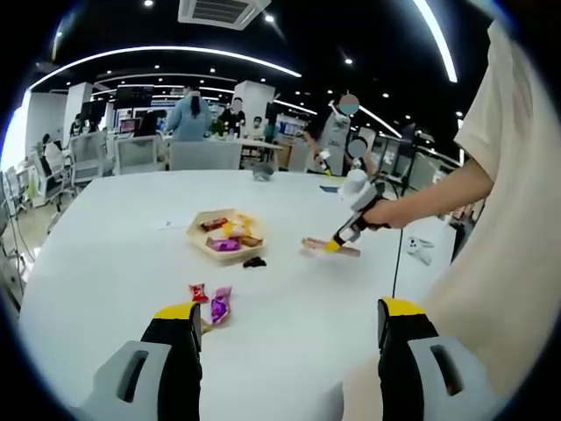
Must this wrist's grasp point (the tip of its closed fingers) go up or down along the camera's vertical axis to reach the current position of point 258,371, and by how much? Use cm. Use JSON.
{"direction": "down", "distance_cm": 16.6}

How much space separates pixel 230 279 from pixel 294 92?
625.3cm

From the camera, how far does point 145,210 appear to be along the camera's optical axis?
479mm

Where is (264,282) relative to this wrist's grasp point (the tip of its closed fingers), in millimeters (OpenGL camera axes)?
(-40, -84, -233)

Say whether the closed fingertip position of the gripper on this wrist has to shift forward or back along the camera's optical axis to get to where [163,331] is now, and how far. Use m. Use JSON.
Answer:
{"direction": "back", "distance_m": 0.064}

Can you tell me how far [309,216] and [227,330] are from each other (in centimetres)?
52.2

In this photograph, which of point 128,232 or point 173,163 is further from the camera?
point 173,163

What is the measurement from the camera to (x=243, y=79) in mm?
4483

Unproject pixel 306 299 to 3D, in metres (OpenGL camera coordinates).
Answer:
(0.041, -0.164, -0.338)

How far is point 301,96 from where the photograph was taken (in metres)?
5.123

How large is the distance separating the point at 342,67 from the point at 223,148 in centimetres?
387.1

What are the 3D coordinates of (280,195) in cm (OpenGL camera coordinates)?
(-2.1, 9.6, -84.8)

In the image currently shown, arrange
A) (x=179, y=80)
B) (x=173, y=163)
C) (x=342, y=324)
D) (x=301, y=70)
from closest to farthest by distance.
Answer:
(x=342, y=324) < (x=173, y=163) < (x=301, y=70) < (x=179, y=80)

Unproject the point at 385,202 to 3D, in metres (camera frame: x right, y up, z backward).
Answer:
(0.202, 0.028, -0.337)

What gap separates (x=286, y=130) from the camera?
5.471 m

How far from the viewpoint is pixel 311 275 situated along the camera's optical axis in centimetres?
40.5

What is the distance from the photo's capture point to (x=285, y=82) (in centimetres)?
449.4

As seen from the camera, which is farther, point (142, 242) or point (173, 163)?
point (173, 163)

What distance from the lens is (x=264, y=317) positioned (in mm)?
284

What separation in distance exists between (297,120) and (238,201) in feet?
18.481

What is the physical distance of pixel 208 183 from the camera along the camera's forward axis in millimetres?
796

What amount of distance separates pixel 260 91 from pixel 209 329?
601.0 centimetres

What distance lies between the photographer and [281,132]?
5.444 metres

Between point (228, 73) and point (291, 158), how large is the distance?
3.334 metres

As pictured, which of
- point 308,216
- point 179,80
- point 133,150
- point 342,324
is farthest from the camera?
point 179,80

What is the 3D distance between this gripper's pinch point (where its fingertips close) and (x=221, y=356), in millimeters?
189

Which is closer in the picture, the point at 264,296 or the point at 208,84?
the point at 264,296
